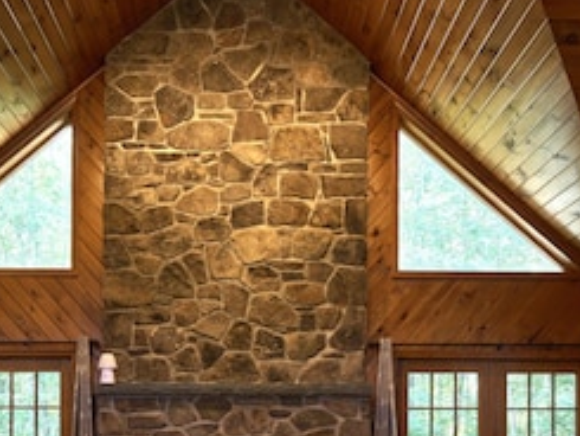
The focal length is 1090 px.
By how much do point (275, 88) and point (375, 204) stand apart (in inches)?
45.9

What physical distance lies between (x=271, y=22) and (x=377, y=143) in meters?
1.24

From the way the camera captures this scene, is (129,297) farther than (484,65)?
Yes

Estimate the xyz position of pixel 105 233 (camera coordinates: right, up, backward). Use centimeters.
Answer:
(-138, -11, -806)

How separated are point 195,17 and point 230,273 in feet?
6.46

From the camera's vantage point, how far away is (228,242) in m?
8.10

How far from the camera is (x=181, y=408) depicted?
792 centimetres

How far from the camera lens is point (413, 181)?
8480 mm

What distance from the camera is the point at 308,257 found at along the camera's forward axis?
8.15m

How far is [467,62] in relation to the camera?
692 centimetres

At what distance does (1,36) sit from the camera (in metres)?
6.36

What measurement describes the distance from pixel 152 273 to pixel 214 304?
0.51m

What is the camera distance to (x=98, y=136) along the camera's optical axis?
825cm

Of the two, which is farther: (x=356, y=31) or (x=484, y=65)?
(x=356, y=31)

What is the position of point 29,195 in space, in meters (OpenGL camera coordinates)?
(-1.99, 0.17, -8.24)

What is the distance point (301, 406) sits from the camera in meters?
7.99

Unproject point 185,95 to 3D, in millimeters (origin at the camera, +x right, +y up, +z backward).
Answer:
(-791, 925, -8201)

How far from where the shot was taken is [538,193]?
798 centimetres

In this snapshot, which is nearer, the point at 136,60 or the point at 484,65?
the point at 484,65

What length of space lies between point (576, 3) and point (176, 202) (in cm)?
356

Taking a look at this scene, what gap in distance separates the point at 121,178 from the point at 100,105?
617 mm
